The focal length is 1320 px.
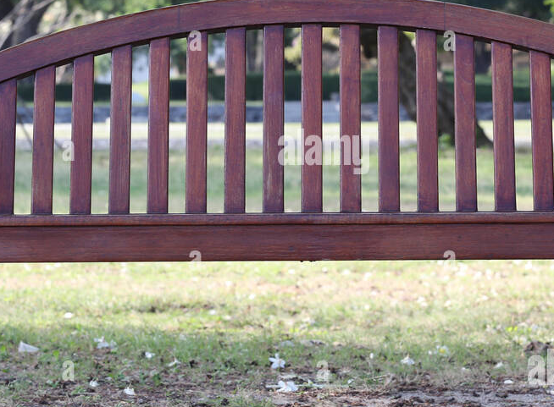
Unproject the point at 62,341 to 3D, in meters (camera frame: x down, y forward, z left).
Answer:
(0.63, 6.01, 0.97)

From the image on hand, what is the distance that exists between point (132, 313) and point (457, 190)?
3.26 m

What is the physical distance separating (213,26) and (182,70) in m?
46.0

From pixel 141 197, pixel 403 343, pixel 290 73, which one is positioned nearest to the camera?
pixel 403 343

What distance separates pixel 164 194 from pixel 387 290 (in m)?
4.02

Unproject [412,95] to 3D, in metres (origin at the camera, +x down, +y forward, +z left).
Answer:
(-1.62, 19.60, -2.03)

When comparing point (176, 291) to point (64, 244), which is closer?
point (64, 244)

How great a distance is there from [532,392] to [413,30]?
1645 millimetres

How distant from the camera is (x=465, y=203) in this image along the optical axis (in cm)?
393

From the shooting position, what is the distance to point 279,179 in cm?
395

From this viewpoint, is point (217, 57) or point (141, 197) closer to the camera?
point (141, 197)

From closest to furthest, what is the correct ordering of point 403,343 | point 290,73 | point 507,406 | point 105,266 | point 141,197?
point 507,406 < point 403,343 < point 105,266 < point 141,197 < point 290,73

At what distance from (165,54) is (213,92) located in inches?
1363

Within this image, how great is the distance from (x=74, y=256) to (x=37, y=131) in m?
0.44

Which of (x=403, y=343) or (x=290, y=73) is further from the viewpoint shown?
(x=290, y=73)

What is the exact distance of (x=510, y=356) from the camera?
557 cm

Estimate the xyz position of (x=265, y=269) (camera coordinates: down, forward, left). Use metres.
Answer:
(0.44, 8.79, 0.08)

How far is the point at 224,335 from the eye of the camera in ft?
20.4

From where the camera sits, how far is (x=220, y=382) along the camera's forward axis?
5135 millimetres

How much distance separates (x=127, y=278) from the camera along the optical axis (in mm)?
8285

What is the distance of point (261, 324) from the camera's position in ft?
21.6

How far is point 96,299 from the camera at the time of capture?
24.2ft

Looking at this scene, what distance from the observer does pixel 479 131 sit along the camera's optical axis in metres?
18.8
